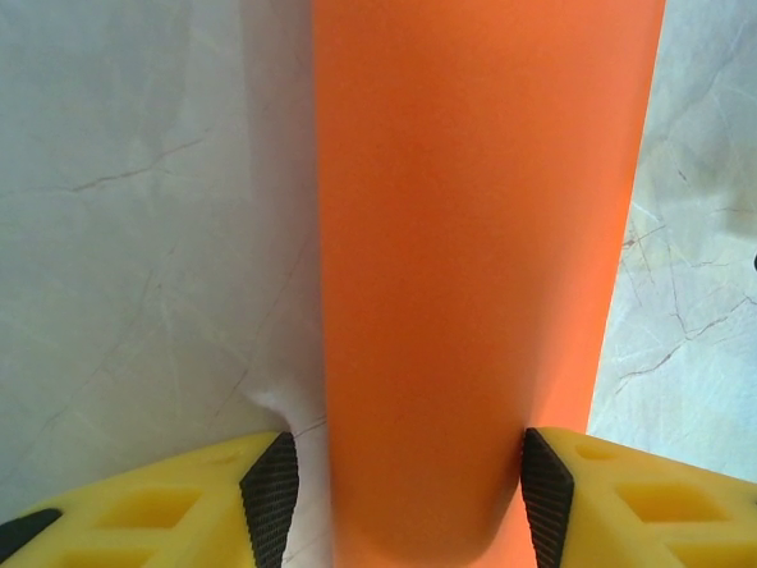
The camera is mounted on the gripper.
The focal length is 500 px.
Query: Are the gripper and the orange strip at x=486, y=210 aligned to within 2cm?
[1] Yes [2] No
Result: [2] No
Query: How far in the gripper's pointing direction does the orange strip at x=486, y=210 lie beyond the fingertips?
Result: 1.4cm
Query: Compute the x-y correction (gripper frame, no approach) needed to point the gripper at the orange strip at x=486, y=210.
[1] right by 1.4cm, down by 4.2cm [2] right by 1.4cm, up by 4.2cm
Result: [2] right by 1.4cm, up by 4.2cm
